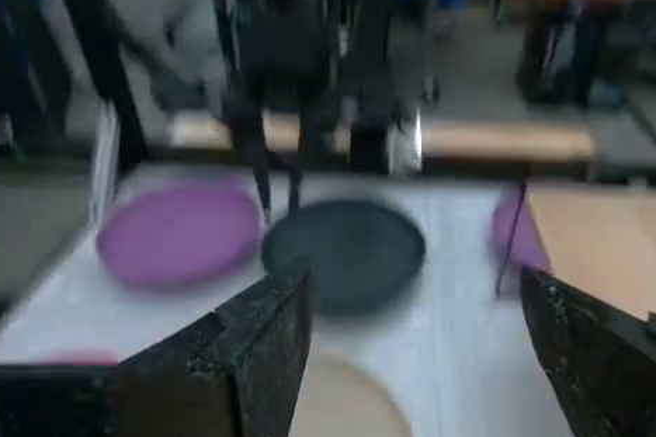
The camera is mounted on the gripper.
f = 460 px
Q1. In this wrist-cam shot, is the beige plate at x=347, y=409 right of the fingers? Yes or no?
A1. No.

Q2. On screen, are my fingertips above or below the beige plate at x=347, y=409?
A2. Above.

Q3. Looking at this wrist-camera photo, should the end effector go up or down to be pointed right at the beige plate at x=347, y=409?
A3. Down.

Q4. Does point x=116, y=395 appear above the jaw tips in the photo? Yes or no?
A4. No.

